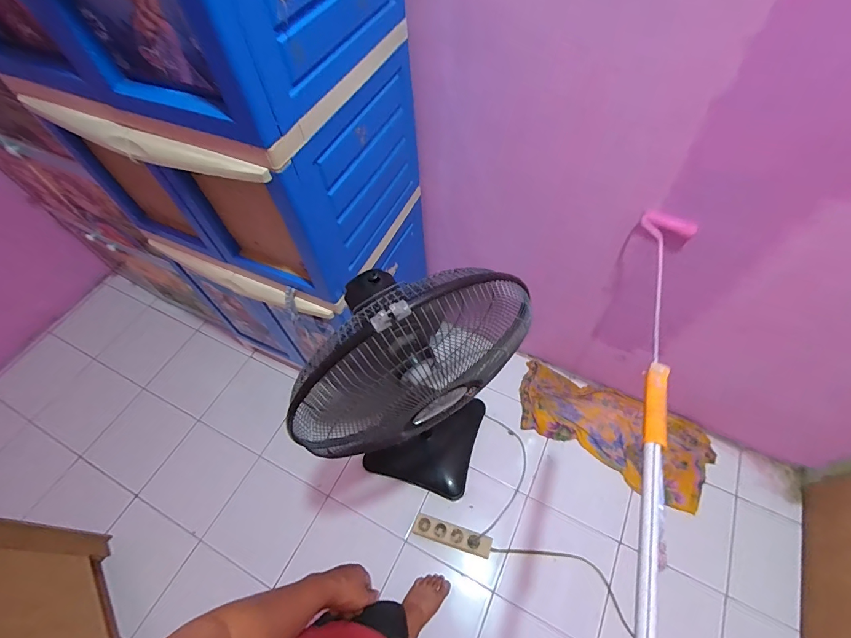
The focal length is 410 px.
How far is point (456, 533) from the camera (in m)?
1.222
